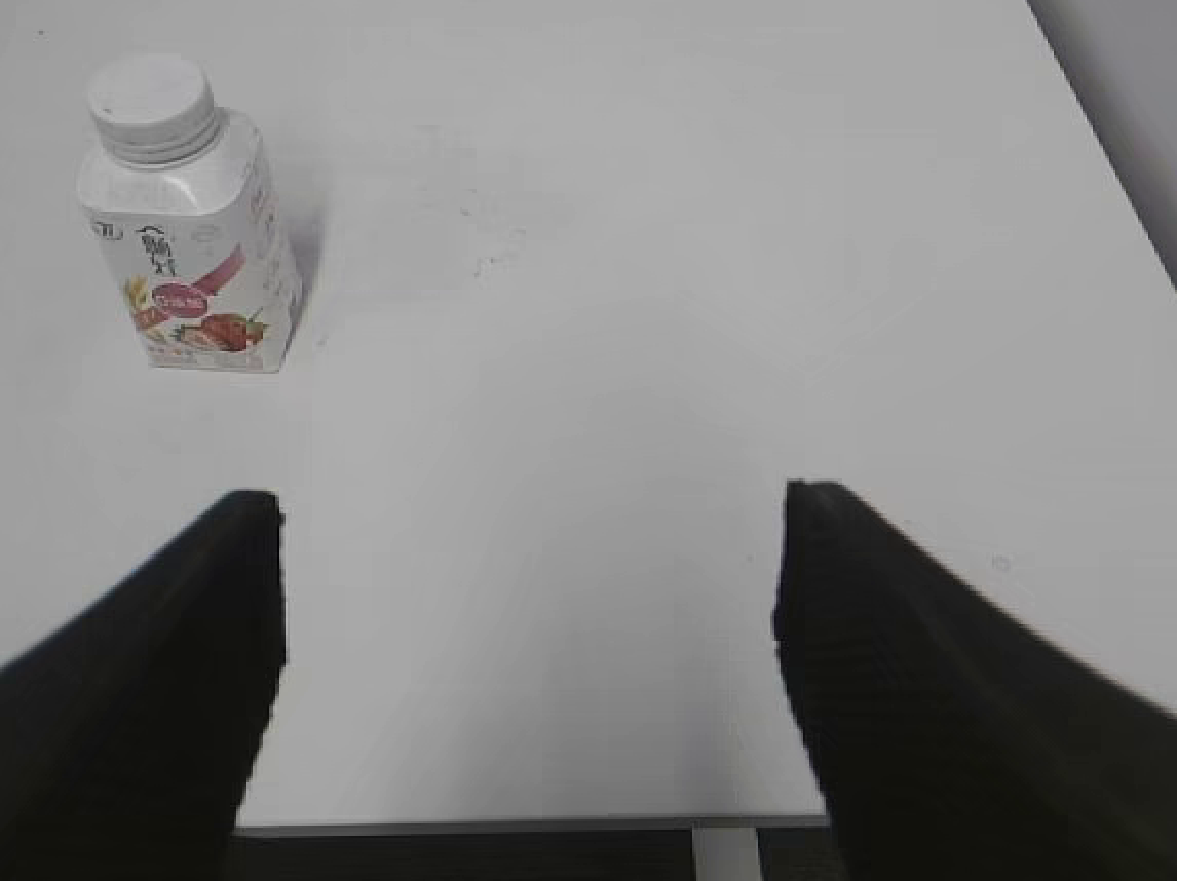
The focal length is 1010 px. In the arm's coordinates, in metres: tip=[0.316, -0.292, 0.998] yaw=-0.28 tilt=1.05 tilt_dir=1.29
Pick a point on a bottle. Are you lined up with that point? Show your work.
Bottle: at (196, 265)
Spot straight below the gripper: (519, 878)
Offset right in the picture ≈ -0.117 m
Offset up in the picture ≈ 0.188 m
Picture right, in the arm's axes = (cos(yaw), sin(yaw)) = (cos(-0.28), sin(-0.28)) = (0.961, -0.276)
Picture up, in the arm's axes = (-sin(yaw), cos(yaw)) = (0.276, 0.961)
Move = offset right · picture right + offset up · picture up = -0.117 · (0.961, -0.276) + 0.188 · (0.276, 0.961) = (-0.061, 0.213) m
New position = tip + move = (0.316, -0.292) + (-0.061, 0.213) = (0.255, -0.079) m
Length of the move = √((-0.061)² + 0.213²) = 0.222 m
Lined up (within 0.02 m)? 0.222 ≥ 0.02, so no
